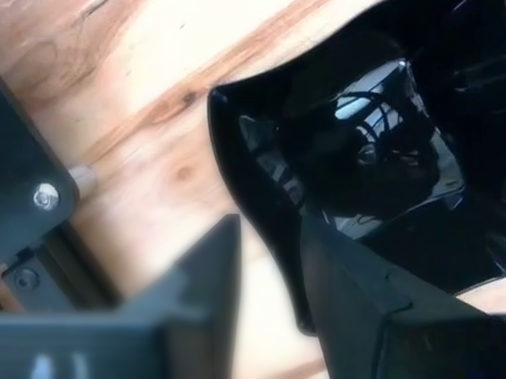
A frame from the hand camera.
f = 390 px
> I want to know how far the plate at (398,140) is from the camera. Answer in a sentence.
The plate at (398,140) appears at a camera distance of 5 in.
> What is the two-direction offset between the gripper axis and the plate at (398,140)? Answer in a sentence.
Pointing the fingers straight at the plate at (398,140) calls for a shift of 2 in right and 1 in up.
